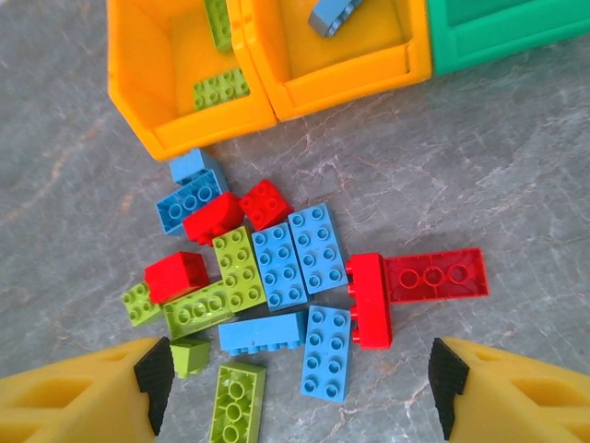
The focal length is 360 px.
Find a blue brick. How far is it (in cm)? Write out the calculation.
Pixel: (324, 380)
Opposite edges: (323, 399), (331, 309)
Apparent size = √((331 - 323)² + (399 - 309)²) = 90 px
Physical size ≈ 6.3 cm
Distance = focal length · physical size / apparent size = 360 · 6.3 / 90 = 25.2 cm
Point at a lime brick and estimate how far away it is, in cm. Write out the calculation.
Pixel: (234, 253)
Opposite edges: (229, 232), (248, 307)
Apparent size = √((248 - 229)² + (307 - 232)²) = 77 px
Physical size ≈ 6.2 cm
Distance = focal length · physical size / apparent size = 360 · 6.2 / 77 = 29.0 cm
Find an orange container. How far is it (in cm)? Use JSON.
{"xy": [162, 51], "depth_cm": 35.2}
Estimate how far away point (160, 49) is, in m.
0.350
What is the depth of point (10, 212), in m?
0.413
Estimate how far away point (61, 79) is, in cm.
42.4
